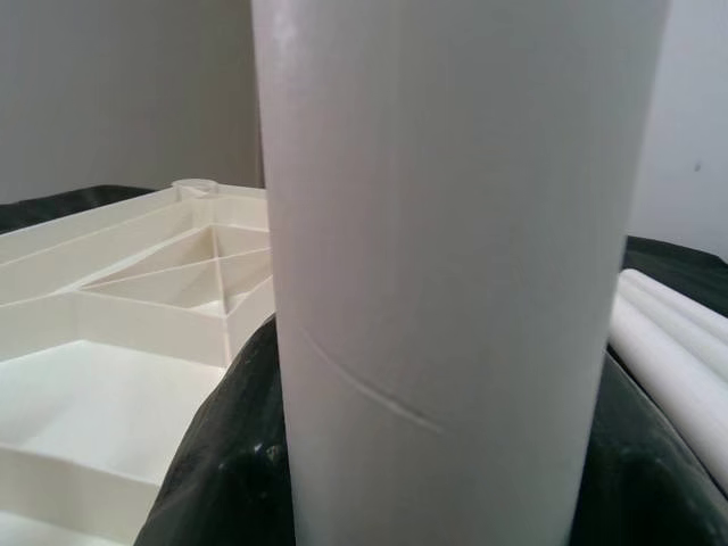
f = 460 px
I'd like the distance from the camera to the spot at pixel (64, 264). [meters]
0.317 meters
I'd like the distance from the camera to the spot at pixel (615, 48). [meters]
0.047 meters
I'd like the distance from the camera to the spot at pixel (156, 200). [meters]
0.465 meters
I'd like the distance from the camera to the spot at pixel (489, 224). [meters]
0.050 meters
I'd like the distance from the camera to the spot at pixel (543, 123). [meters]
0.047 meters
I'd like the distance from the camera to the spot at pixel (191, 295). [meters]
0.296 meters
